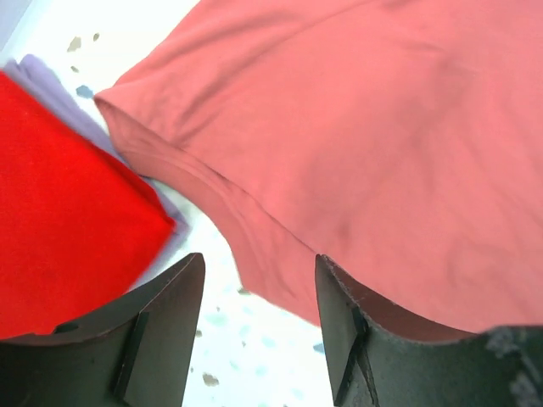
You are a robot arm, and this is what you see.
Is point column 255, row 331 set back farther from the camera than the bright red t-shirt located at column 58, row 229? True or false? True
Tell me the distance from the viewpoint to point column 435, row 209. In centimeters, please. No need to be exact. Roughly 28 centimeters
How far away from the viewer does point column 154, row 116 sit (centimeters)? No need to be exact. Roughly 30 centimeters
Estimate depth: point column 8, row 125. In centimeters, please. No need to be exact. Roughly 26 centimeters
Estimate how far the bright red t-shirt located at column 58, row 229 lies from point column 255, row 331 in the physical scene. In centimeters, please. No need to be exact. Roughly 19 centimeters
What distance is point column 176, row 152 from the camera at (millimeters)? Roughly 300 millimeters
